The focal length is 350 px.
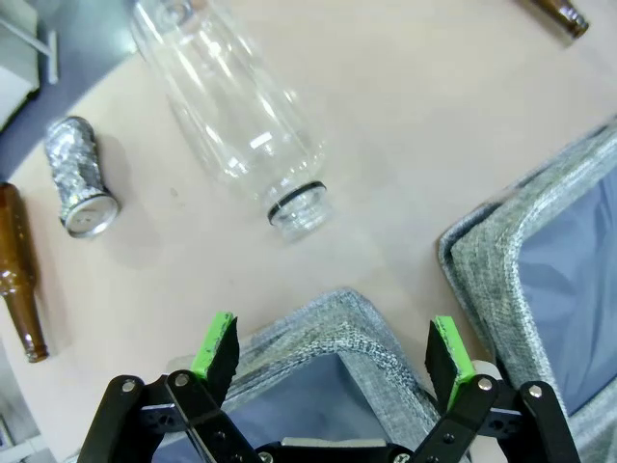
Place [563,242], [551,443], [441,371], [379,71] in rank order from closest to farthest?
1. [551,443]
2. [441,371]
3. [563,242]
4. [379,71]

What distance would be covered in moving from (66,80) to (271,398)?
58.43 inches

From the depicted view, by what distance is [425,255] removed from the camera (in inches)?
9.42

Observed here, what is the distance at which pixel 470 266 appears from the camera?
0.591ft

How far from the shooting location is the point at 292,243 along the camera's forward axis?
25.5cm

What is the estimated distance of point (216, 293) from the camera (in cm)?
26.1

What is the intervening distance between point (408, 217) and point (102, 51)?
138.4cm

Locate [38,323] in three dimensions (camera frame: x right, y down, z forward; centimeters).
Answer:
(-26.8, 8.6, 26.5)

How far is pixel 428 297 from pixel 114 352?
271mm

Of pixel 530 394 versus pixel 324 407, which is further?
pixel 324 407

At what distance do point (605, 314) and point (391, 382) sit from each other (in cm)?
18.7

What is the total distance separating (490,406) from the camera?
0.08 meters

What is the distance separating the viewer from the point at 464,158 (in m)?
0.24

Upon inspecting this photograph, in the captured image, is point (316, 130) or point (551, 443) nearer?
point (551, 443)

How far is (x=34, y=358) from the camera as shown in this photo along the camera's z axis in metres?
0.25

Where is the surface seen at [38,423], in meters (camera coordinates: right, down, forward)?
(-0.324, 0.224, 0.282)

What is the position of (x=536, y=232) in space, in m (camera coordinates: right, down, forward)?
(0.166, -0.003, 0.218)

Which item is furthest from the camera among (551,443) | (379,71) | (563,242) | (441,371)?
(379,71)

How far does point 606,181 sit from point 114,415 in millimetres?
344

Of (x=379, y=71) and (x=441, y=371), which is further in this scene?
(x=379, y=71)

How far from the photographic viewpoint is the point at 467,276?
0.620 feet

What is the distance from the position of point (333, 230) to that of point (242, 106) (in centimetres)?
12.8

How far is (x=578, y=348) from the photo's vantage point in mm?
203
